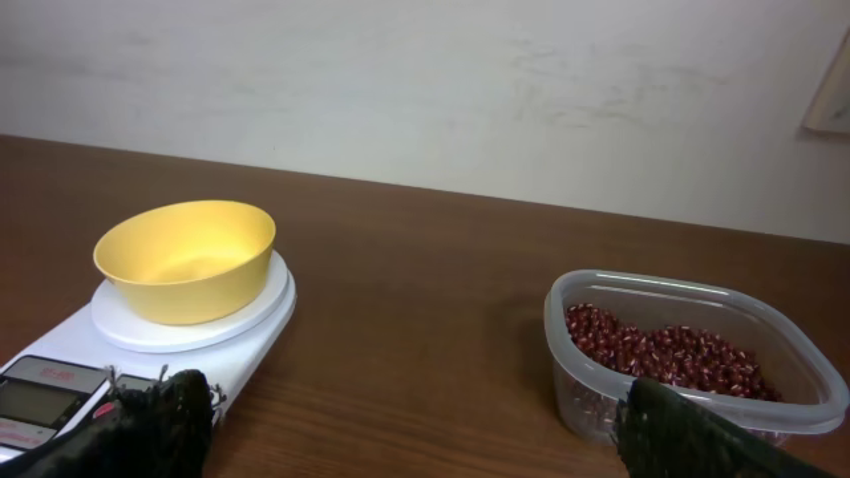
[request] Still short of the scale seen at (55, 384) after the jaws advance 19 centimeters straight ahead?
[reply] no
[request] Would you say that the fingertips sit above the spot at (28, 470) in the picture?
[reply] Yes.
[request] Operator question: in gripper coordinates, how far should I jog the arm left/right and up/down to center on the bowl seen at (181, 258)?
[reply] In gripper coordinates, pointing the fingers straight at the bowl seen at (181, 258) calls for a shift of 20.2 centimeters left and 9.3 centimeters down.
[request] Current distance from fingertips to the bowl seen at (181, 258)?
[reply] Close to 33.2 centimeters.
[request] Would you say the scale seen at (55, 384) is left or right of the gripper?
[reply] Confirmed: left.
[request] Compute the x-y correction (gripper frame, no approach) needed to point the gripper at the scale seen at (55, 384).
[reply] It's 23.4 centimeters left and 12.6 centimeters down in the gripper's frame.
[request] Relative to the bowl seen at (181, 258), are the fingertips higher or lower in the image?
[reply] The fingertips are lower in the image.
